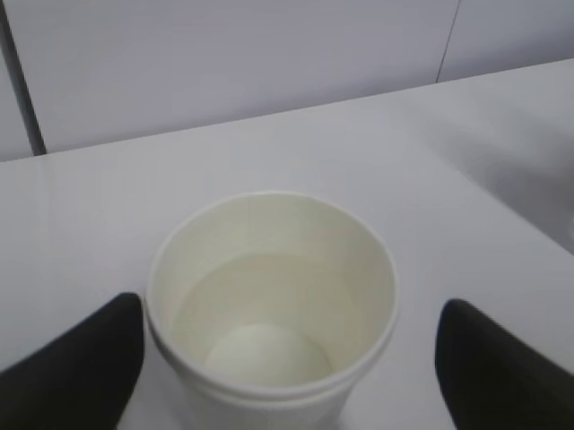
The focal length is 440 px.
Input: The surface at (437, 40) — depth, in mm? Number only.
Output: 437
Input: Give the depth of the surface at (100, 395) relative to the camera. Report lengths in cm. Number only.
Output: 9.5
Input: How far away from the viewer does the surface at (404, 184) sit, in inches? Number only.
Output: 12.5
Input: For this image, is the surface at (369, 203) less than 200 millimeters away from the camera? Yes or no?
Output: no
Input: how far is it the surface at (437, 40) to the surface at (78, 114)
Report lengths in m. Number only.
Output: 0.334
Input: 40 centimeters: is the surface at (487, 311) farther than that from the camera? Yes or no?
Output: no
